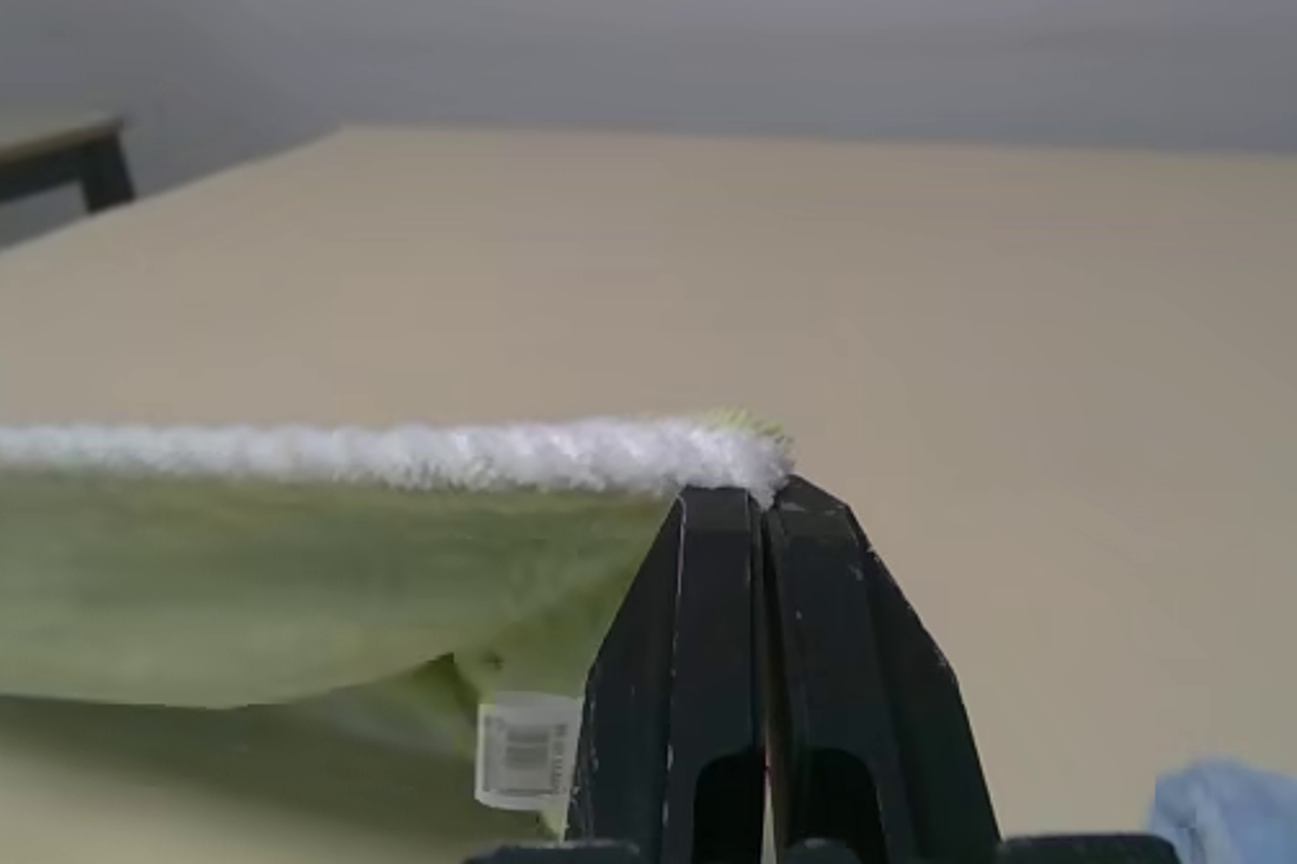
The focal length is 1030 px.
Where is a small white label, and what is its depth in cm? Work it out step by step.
Pixel: (524, 731)
Endpoints: (520, 808), (531, 695)
Size in the image = √((531 - 520)² + (808 - 695)²) = 114 px
Real size ≈ 2.2 cm
Depth = focal length · real size / size in the image = 1030 · 2.2 / 114 = 19.9 cm
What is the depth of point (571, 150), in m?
0.95
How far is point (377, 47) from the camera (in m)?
1.47
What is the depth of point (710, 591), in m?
0.10
